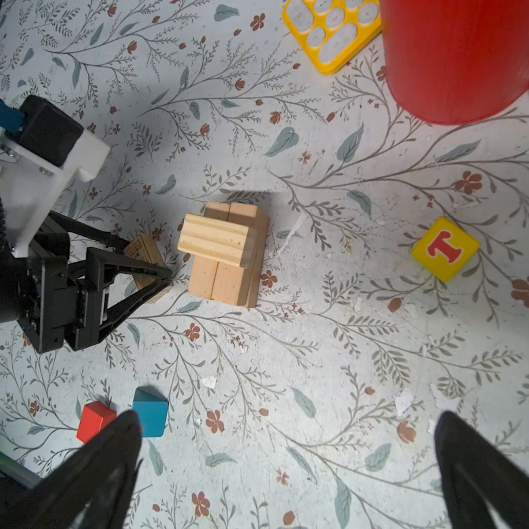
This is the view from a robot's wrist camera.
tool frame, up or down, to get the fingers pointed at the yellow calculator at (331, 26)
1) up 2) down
1
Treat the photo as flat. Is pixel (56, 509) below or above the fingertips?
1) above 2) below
2
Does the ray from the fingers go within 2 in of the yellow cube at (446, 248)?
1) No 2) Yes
1
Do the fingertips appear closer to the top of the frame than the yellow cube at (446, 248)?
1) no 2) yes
1
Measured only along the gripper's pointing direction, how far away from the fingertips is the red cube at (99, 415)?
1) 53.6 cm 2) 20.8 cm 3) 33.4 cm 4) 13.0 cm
4
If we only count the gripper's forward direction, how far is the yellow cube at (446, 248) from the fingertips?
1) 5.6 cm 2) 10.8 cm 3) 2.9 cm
2
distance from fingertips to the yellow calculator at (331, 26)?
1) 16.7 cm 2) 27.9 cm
2
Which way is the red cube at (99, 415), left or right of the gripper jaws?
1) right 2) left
2
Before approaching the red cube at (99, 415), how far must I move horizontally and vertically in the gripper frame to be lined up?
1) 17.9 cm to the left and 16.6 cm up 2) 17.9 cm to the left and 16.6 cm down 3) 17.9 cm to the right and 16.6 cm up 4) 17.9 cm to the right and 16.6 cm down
2
